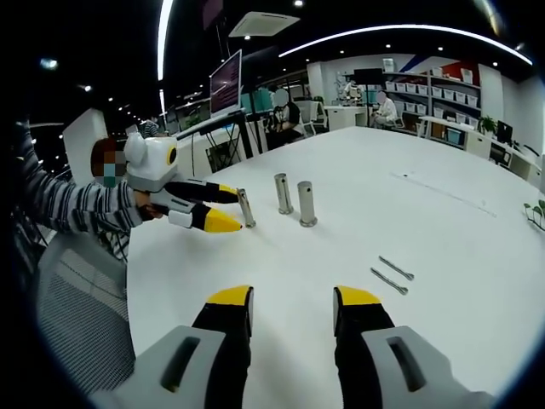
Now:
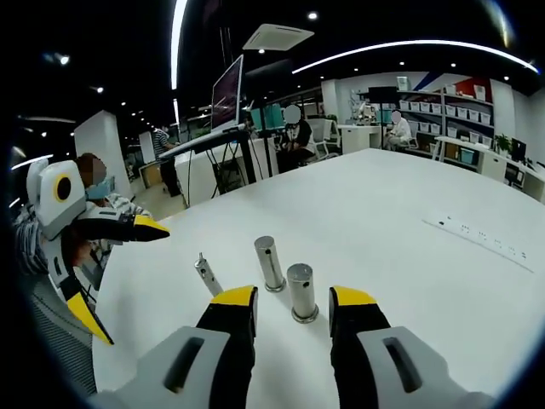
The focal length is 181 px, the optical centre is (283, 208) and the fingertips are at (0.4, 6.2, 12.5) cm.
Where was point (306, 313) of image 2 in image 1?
[309, 219]
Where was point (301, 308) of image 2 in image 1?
[306, 214]
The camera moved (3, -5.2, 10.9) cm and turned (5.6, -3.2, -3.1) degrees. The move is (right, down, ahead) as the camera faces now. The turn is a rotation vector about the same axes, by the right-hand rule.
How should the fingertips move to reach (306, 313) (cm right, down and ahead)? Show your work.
Match in image 1: (309, 219)
Lens distortion: too large to triangulate
Estimated depth ≈ 14.1 cm
Right of the camera ≈ 2.1 cm
Down from the camera ≈ 9.3 cm
Offset = (right, down, depth) − fingertips = (2.1, 9.3, 14.1) − (0.4, 6.2, 12.5) = (1.7, 3.1, 1.6) cm
Is that point where the fingertips would close? no
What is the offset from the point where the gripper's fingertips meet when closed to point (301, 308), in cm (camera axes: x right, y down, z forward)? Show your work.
Match in image 1: (306, 214)
Lens distortion: too large to triangulate
Estimated depth ≈ 13.7 cm
Right of the camera ≈ 1.5 cm
Down from the camera ≈ 8.6 cm
Offset = (right, down, depth) − fingertips = (1.5, 8.6, 13.7) − (0.4, 6.2, 12.5) = (1.1, 2.4, 1.2) cm
Is that point where the fingertips would close? no
